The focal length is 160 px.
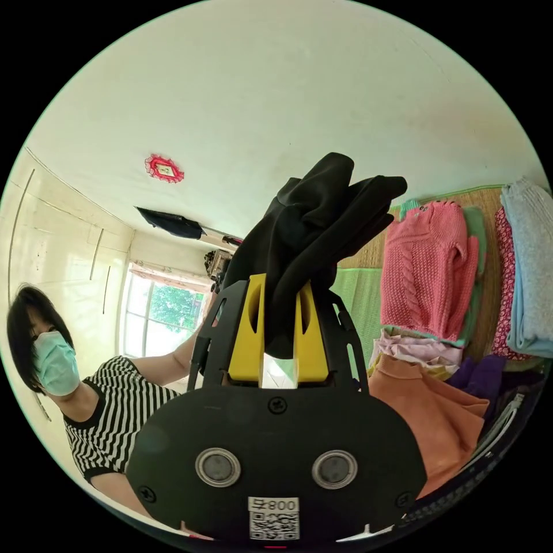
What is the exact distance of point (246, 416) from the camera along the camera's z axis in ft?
0.136

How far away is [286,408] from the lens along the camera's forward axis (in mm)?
44

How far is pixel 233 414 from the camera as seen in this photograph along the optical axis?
0.042 m

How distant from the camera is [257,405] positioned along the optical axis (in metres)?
0.044

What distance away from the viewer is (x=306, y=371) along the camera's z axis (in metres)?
0.063

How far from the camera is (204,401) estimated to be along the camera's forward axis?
0.043 m

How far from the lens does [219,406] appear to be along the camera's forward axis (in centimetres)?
4.3

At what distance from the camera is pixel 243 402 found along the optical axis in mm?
45
